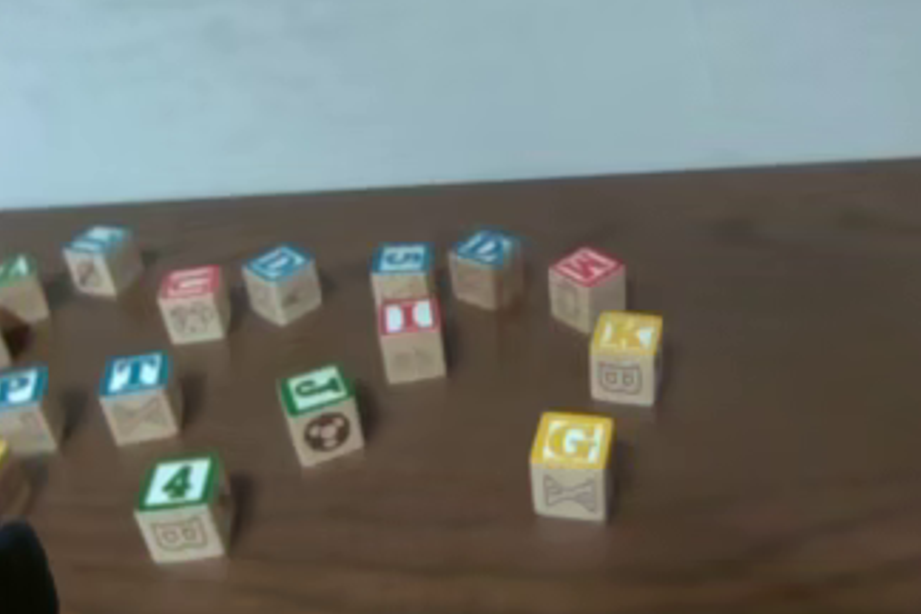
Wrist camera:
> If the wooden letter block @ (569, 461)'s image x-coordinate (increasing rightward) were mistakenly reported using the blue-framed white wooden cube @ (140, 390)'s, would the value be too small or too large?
too small
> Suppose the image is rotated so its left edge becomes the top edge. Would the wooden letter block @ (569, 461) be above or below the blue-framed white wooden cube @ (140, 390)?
below
